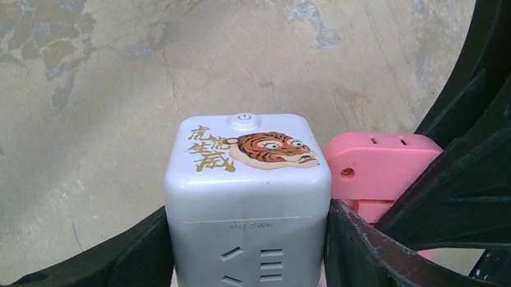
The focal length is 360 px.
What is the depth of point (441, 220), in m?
0.148
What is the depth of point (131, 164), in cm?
29.7
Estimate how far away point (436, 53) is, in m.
0.362
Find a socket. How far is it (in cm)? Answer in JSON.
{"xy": [248, 203], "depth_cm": 11.4}
